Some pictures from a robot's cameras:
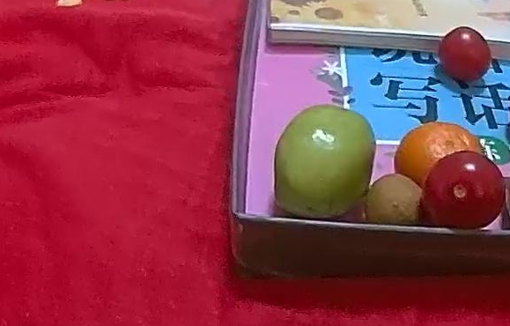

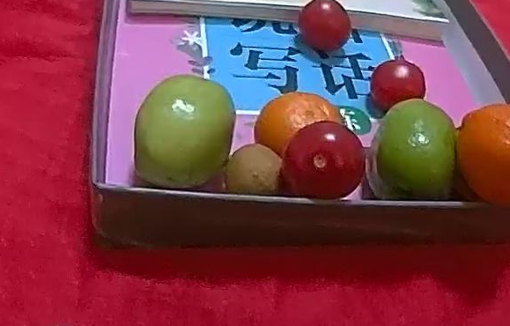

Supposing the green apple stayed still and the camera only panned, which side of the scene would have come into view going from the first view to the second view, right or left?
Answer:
right
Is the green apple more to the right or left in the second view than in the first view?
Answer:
left
